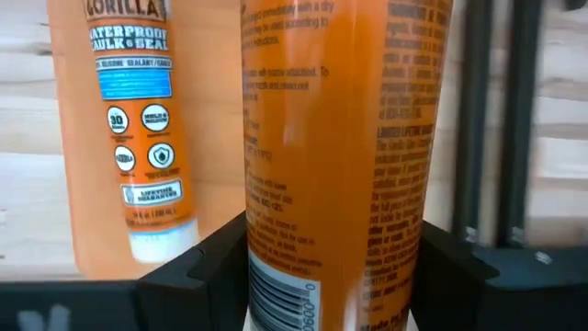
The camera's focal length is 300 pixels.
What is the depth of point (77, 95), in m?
0.23
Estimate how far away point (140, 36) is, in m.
0.17
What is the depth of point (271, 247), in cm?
7.2
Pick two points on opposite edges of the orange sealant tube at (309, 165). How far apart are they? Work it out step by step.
Real span ≈ 4.5 cm
Opposite edges: (245, 165), (428, 165)
Span in pixels = 428 − 245 = 183 px
